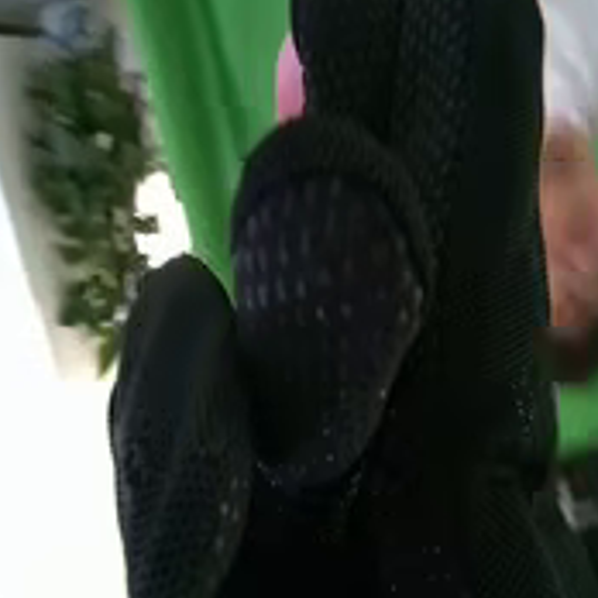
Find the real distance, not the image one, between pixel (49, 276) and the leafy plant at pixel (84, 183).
approx 38.8 centimeters

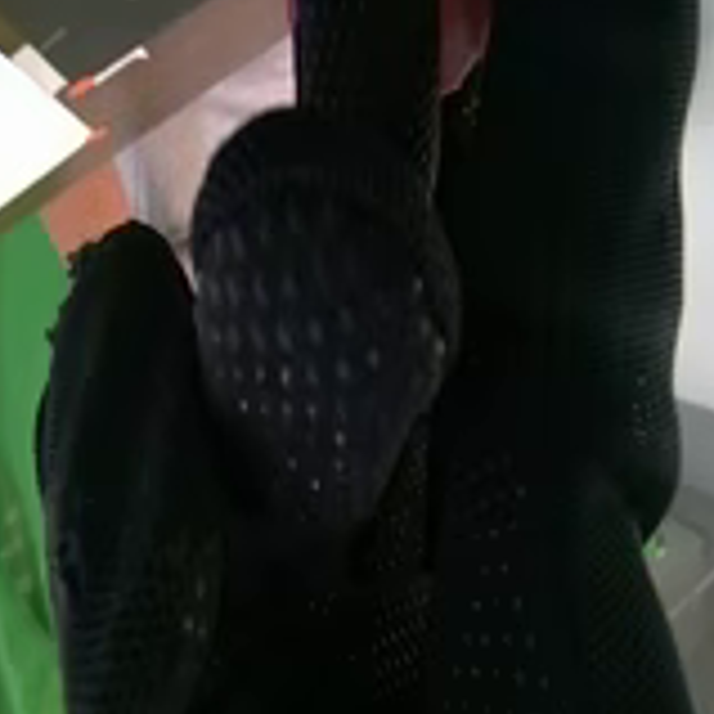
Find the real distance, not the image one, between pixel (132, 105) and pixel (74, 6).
approx 10.1 centimeters

